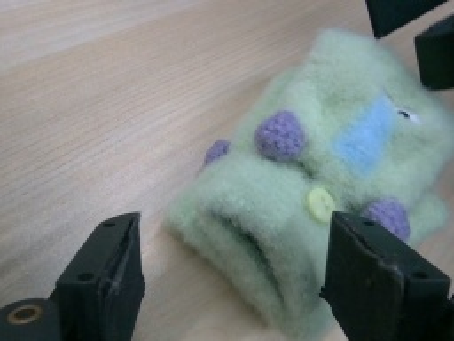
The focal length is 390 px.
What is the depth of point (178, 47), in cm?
18.5
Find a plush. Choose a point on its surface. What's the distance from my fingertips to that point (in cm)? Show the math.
Where the fingertips would meet: at (238, 238), depth ≈ 11.4 cm
Plush: at (343, 144), depth ≈ 12.4 cm
Ahead = object depth − fingertip depth = 12.4 − 11.4 = 1.0 cm
Right of the fingertips ≈ 3.5 cm
Down from the fingertips ≈ -3.0 cm
Distance = √(ahead² + right² + down²) = √(1.0² + 3.5² + (-3.0)²) = 4.7 cm
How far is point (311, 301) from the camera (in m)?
0.104
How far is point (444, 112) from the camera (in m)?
0.144
